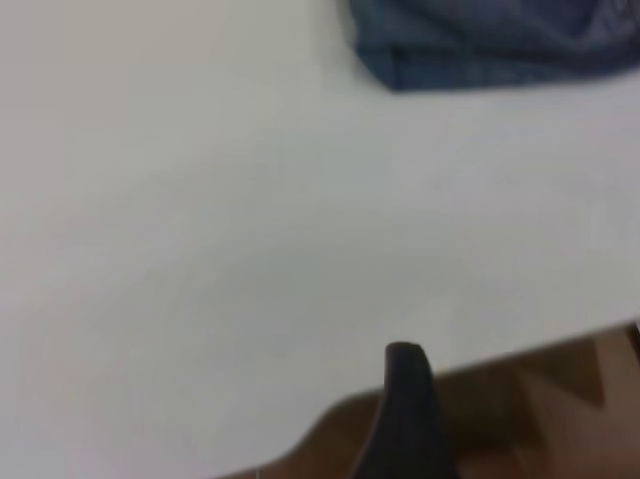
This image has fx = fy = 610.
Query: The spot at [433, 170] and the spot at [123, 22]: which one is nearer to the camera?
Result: The spot at [433, 170]
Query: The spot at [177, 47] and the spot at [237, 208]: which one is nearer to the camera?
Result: The spot at [237, 208]
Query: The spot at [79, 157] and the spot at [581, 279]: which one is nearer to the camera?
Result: The spot at [581, 279]
